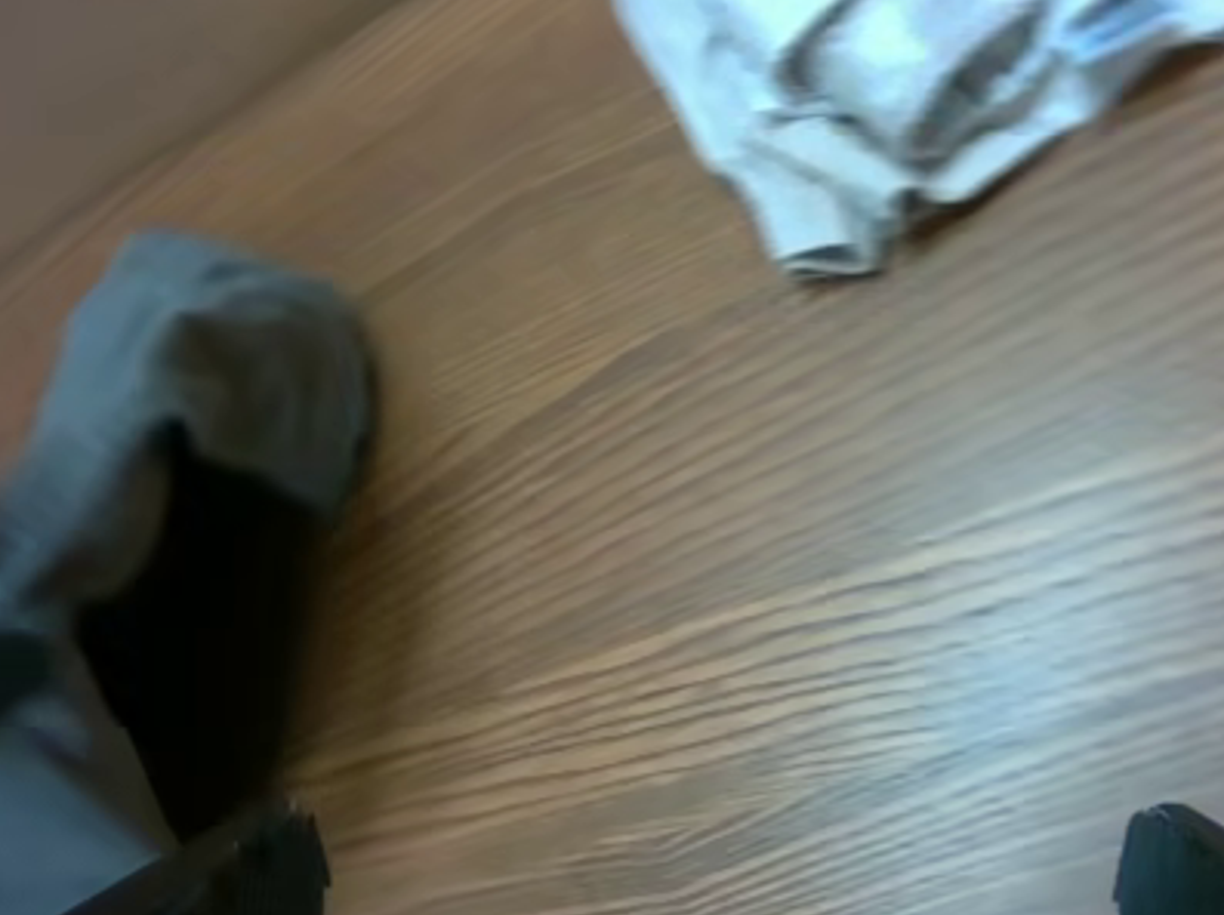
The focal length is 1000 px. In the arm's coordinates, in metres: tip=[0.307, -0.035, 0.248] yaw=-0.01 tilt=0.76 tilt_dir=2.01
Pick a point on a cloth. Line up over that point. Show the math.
Cloth: at (874, 63)
Spot straight below the gripper: (1018, 769)
Error right in the picture ≈ -0.027 m
Error up in the picture ≈ 0.236 m
Picture right, in the arm's axes = (cos(yaw), sin(yaw)) = (cos(-0.01), sin(-0.01)) = (1.000, -0.010)
Picture up, in the arm's axes = (-sin(yaw), cos(yaw)) = (0.010, 1.000)
Move = error right · picture right + error up · picture up = -0.027 · (1.000, -0.010) + 0.236 · (0.010, 1.000) = (-0.025, 0.236) m
Target = tip + move = (0.307, -0.035) + (-0.025, 0.236) = (0.282, 0.201) m
Length of the move = √((-0.025)² + 0.236²) = 0.237 m
Lined up before moving (within 0.02 m)? 0.237 ≥ 0.02, so no
